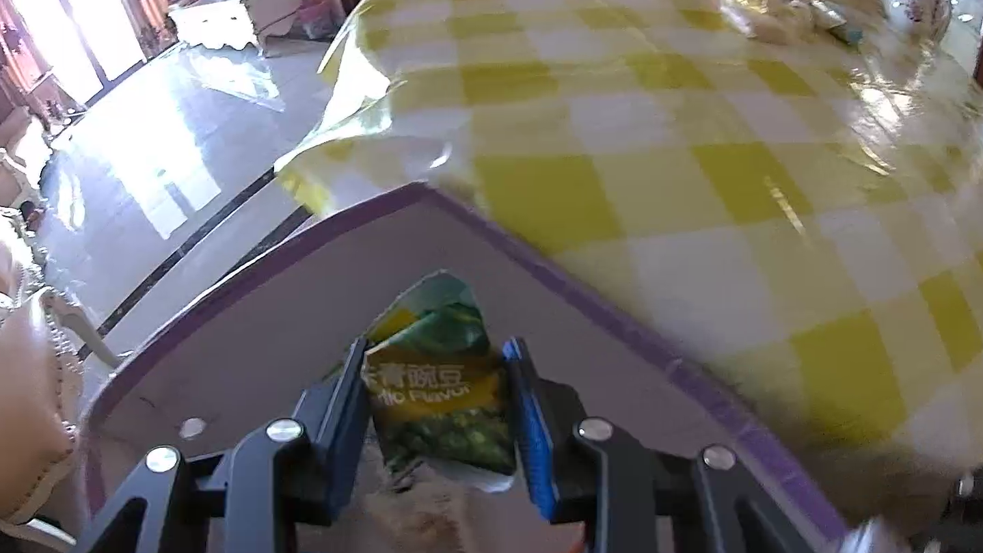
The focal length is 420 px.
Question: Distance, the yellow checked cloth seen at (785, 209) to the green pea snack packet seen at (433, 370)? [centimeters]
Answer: 18.3

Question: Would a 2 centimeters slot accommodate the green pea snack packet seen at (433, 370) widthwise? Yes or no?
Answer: no

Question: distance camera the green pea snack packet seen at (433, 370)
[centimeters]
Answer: 9.9

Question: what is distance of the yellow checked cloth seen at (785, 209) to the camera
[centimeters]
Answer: 15.3

